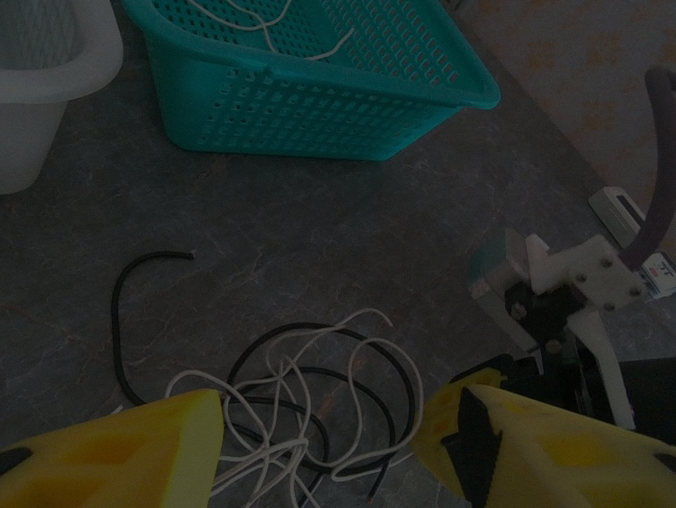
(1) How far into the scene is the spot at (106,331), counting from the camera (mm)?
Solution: around 207 millimeters
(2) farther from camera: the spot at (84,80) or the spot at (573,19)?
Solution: the spot at (573,19)
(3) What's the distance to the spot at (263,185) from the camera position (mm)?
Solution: around 304 millimeters
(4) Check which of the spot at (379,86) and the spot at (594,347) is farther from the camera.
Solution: the spot at (379,86)
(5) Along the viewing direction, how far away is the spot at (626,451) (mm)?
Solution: around 63 millimeters
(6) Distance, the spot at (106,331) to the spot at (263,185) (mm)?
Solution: around 146 millimeters
